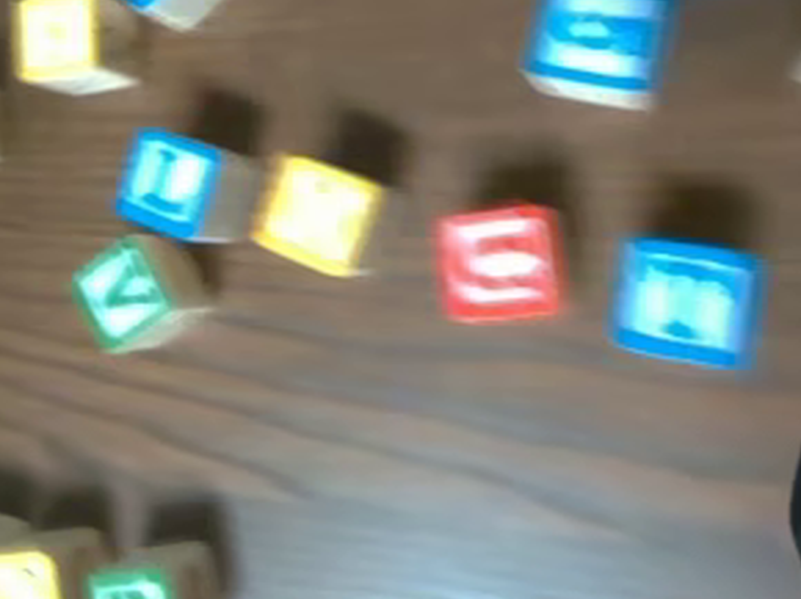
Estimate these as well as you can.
Jaw opening for the red-edged block located at 498,260?
3.3cm.
How wide is the cube located at 689,285 from the gripper's point of view?
3.5cm.
Where along the depth axis is the cube located at 689,285, counting from the camera?
23.5cm.
